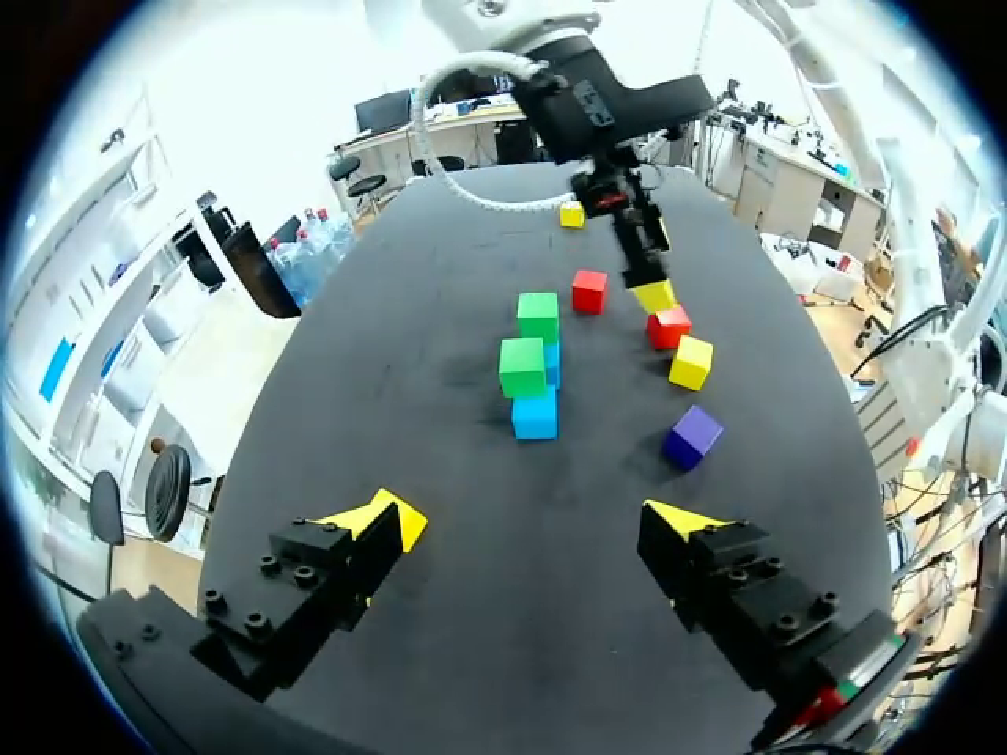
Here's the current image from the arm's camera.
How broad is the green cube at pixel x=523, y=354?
To fit around the green cube at pixel x=523, y=354, the fingers should spread 30 mm.
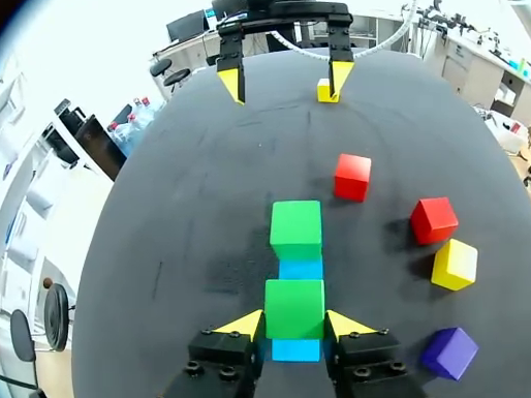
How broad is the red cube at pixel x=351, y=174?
To fit around the red cube at pixel x=351, y=174, the fingers should spread 30 mm.
